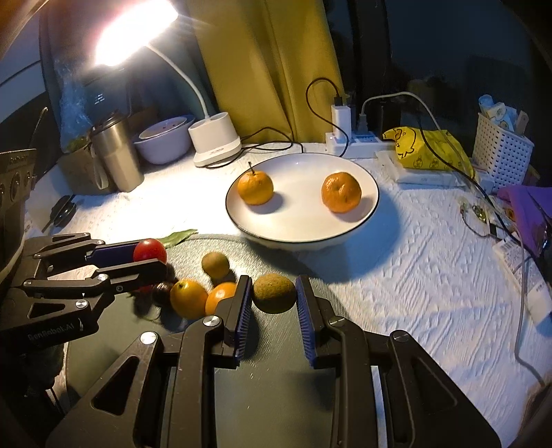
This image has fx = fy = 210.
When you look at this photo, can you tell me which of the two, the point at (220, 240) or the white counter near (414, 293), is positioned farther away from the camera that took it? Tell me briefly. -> The point at (220, 240), by depth.
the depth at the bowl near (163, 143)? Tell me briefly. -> It's about 14.7 inches away.
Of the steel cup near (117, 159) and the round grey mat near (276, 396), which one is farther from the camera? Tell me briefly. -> That would be the steel cup.
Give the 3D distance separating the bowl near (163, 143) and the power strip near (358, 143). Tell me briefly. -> roughly 14.8 inches
